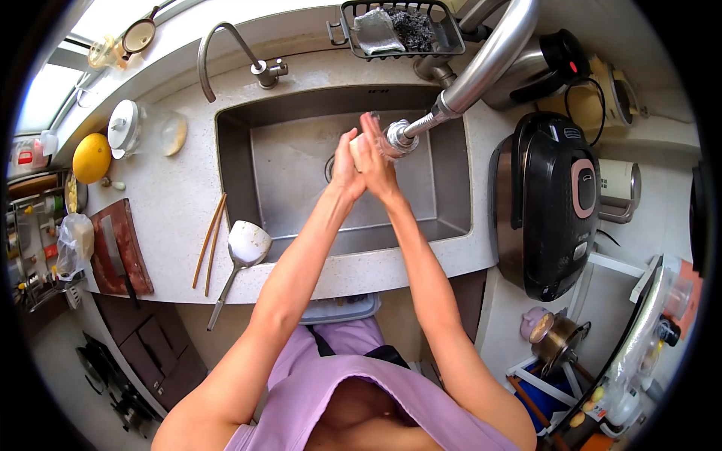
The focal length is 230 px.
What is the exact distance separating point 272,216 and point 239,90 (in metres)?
0.395

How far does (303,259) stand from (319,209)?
81mm

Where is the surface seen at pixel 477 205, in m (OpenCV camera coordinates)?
(0.285, -0.034, 0.489)

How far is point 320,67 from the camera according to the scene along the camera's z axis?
39.5cm

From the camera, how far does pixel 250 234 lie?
0.470 metres

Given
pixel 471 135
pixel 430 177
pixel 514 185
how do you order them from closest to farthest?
pixel 514 185 < pixel 471 135 < pixel 430 177

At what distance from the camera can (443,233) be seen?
0.710m

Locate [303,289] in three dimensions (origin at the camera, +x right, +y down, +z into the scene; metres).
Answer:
(-0.077, 0.102, 0.323)

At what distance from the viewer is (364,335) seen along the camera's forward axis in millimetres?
571

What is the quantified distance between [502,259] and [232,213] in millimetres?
669

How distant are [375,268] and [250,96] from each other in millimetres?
457

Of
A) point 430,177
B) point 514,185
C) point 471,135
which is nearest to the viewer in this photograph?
point 514,185

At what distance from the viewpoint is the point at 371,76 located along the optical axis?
409mm

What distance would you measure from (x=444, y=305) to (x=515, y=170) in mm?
256

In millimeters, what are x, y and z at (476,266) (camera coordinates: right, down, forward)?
(303, 117, 519)

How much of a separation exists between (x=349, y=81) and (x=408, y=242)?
13.19 inches

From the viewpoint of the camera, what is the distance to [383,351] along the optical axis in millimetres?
473

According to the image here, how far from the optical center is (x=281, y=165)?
2.126 feet

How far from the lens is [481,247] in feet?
1.675

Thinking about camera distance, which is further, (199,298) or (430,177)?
(430,177)

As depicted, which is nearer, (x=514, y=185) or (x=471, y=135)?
(x=514, y=185)

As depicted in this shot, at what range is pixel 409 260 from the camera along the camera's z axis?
370mm
